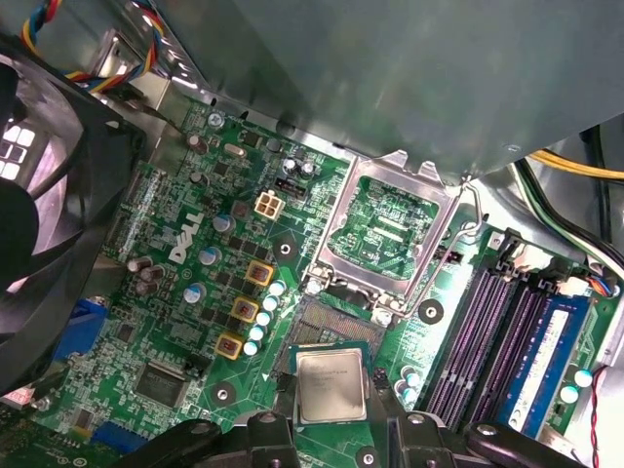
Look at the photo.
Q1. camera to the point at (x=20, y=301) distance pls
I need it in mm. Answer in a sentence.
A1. The point at (x=20, y=301) lies at roughly 126 millimetres from the camera.

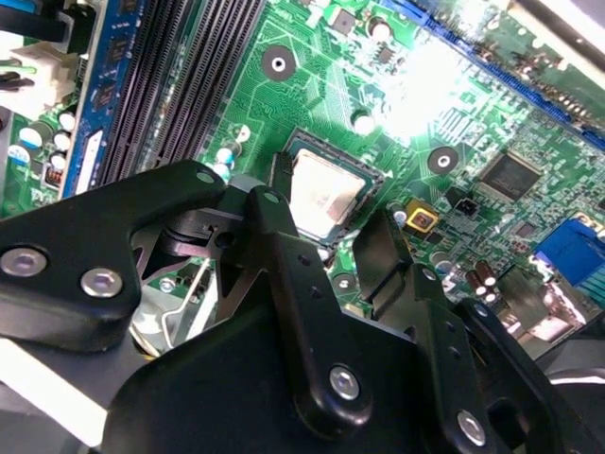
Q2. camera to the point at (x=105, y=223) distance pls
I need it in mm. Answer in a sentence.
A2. The point at (x=105, y=223) lies at roughly 75 millimetres from the camera.

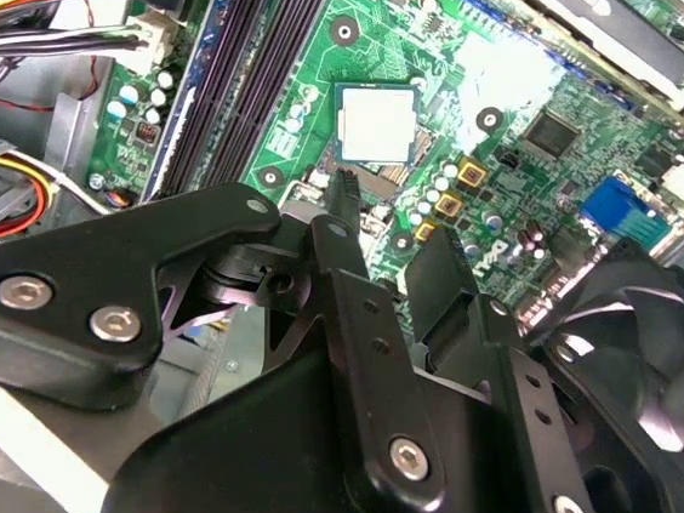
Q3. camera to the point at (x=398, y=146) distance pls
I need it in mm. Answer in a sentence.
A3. The point at (x=398, y=146) lies at roughly 218 millimetres from the camera.

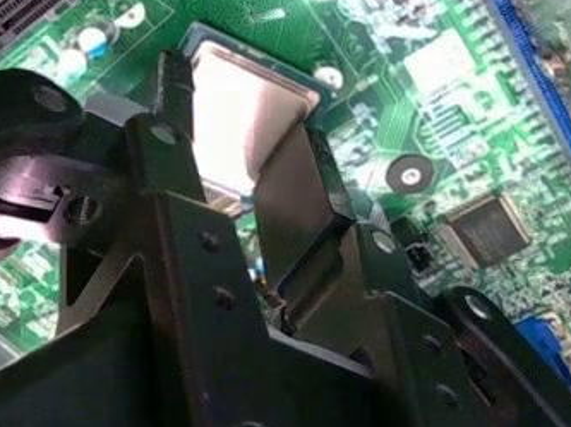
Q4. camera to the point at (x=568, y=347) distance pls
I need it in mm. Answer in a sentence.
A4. The point at (x=568, y=347) lies at roughly 223 millimetres from the camera.

